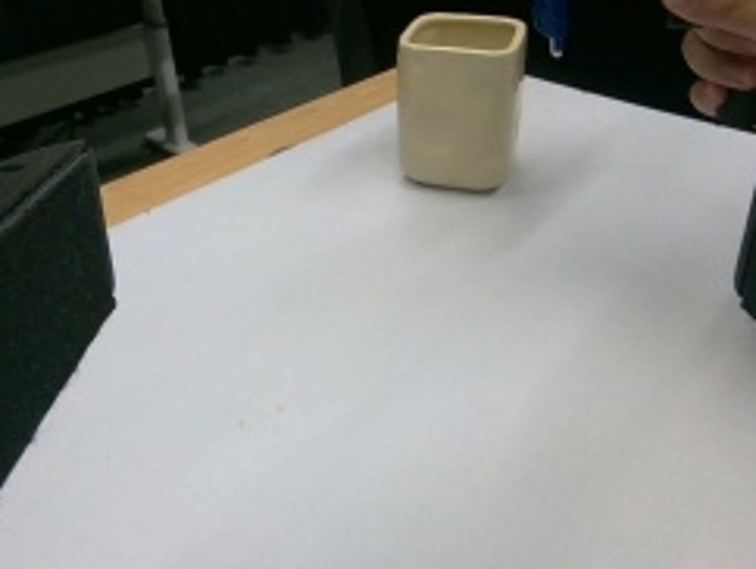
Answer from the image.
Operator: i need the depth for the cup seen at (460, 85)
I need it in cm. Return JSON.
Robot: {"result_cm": 44.8}
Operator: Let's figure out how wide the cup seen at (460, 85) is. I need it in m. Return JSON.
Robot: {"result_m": 0.082}
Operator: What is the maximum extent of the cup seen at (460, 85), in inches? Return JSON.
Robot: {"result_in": 5.0}
